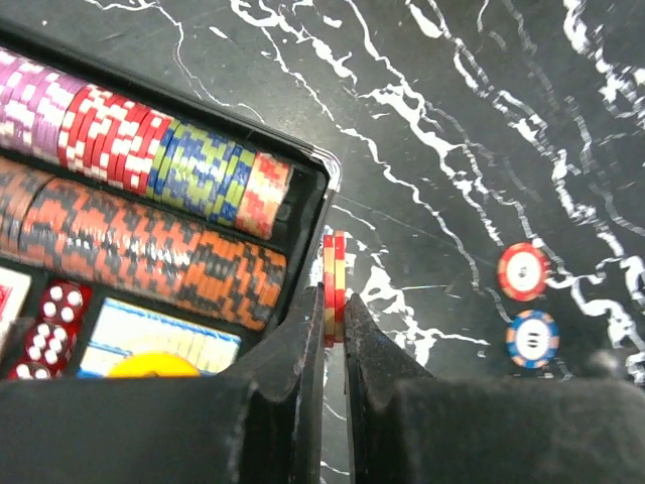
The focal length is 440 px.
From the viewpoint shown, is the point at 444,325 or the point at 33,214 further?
the point at 444,325

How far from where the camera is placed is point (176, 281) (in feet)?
0.638

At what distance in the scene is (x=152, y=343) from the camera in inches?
8.06

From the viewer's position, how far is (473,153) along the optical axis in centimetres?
28.8

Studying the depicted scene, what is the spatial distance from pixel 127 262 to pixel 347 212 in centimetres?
12.6

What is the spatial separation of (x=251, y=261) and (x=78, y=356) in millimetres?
89

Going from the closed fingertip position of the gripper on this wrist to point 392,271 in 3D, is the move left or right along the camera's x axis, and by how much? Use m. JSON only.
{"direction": "right", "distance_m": 0.040}

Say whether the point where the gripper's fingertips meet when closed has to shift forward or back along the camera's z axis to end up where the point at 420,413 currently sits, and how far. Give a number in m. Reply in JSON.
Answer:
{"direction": "back", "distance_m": 0.117}

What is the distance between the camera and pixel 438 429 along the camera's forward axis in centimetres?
3.1

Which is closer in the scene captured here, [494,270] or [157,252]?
[157,252]

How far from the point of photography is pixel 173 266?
0.193m

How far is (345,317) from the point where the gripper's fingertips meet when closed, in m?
0.030

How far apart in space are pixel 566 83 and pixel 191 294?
0.978ft

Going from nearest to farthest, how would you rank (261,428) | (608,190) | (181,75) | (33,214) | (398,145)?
(261,428), (33,214), (181,75), (398,145), (608,190)

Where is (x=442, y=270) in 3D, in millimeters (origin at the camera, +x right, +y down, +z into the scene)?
(78, 19, 278)

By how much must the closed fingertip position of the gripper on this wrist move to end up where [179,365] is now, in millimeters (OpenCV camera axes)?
(-69, 37, 52)

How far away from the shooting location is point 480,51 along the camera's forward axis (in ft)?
0.961

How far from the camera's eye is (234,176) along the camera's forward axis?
7.88 inches

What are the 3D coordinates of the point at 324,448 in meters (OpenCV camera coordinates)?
(0.001, 0.121, 0.254)

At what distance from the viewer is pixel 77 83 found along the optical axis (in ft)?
0.624

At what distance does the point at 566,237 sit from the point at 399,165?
0.138 metres

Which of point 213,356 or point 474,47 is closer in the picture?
point 213,356

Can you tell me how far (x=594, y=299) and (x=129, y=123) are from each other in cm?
32.0

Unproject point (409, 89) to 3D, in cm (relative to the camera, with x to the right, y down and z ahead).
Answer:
(5.6, -9.8, 27.8)

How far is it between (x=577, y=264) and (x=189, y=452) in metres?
0.337

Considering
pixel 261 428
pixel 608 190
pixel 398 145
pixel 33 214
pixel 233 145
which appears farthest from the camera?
pixel 608 190

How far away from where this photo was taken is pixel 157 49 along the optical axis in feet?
0.787
